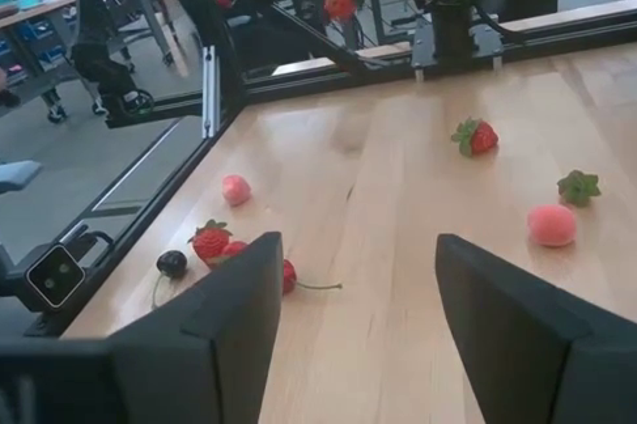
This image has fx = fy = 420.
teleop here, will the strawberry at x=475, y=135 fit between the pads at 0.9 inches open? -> No.
